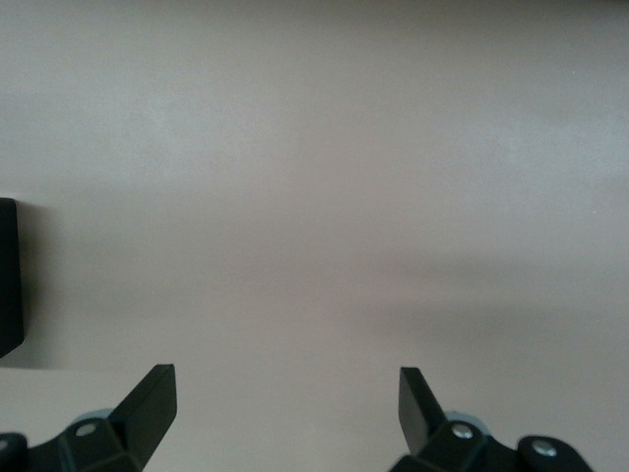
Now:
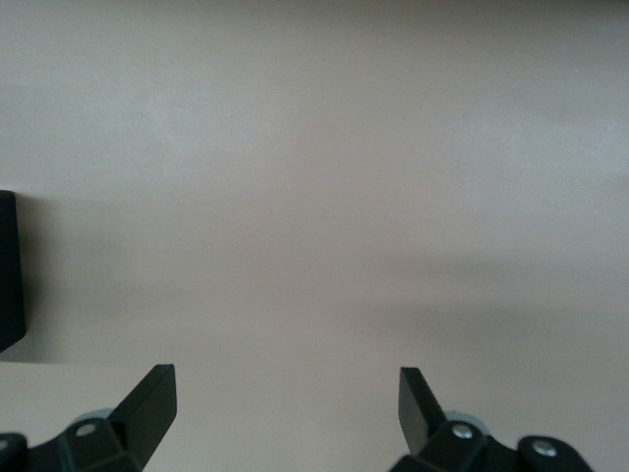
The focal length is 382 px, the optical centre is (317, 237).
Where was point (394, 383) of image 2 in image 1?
[394, 383]
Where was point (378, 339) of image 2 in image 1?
[379, 340]
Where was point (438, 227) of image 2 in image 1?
[438, 228]
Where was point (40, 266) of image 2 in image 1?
[40, 269]
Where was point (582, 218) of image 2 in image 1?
[580, 218]
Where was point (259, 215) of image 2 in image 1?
[259, 217]
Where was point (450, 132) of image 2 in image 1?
[449, 133]
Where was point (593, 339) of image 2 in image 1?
[592, 339]
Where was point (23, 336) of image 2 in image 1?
[22, 341]
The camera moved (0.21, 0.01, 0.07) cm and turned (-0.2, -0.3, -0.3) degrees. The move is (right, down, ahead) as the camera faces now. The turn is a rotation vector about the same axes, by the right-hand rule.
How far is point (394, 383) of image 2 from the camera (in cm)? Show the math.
In image 1: (394, 383)
Lens distortion: small
Corrected for the turn = (394, 383) rotated by (0.2, 0.3, 0.3) degrees = (395, 382)
Shift in x = 395 - 394 = 1 px, too small to triangulate
Depth by eye ~ 56.1 cm
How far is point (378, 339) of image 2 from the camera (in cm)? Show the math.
In image 1: (379, 340)
Lens distortion: small
Corrected for the turn = (379, 340) rotated by (0.2, 0.3, 0.3) degrees = (380, 339)
Shift in x = 380 - 378 = 2 px, too small to triangulate
Depth by eye ~ 55.2 cm
